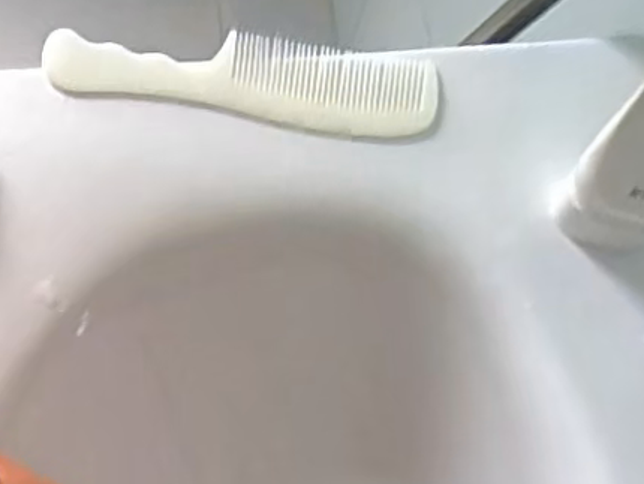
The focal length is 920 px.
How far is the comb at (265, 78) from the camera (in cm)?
50.4
